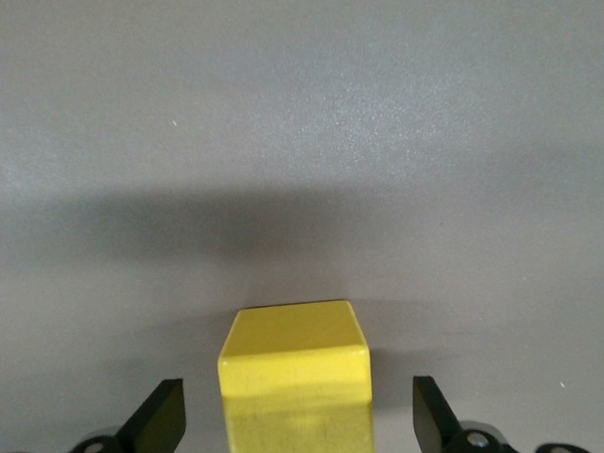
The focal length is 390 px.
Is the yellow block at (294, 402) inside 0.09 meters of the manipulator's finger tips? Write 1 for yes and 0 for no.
1
